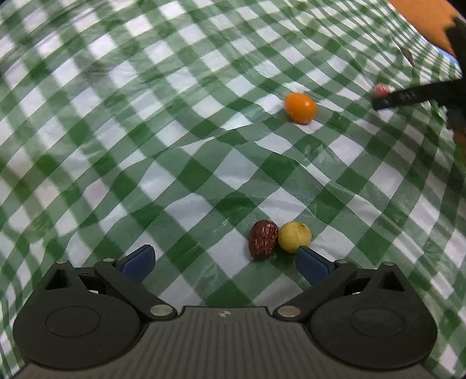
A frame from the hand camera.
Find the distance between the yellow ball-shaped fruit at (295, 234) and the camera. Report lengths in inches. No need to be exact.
In this image, the depth of the yellow ball-shaped fruit at (295, 234) is roughly 6 in.
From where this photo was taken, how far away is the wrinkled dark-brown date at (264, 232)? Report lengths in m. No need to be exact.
The wrinkled dark-brown date at (264, 232) sits 0.17 m from the camera.
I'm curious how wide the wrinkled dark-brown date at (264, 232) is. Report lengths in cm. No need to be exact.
The physical width of the wrinkled dark-brown date at (264, 232) comes out to 2 cm.
